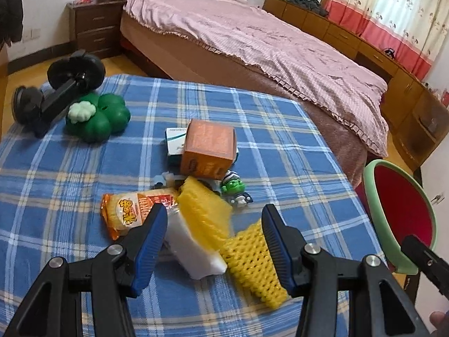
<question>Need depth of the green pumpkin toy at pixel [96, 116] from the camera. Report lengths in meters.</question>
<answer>Close to 0.243 m.</answer>
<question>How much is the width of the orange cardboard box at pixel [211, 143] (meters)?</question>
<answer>0.050 m</answer>
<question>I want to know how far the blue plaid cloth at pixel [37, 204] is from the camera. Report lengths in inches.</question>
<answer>I'd say 6.6 in.</answer>
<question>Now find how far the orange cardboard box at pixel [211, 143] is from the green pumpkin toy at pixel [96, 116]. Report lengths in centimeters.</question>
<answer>I'd say 15.8 cm.</answer>
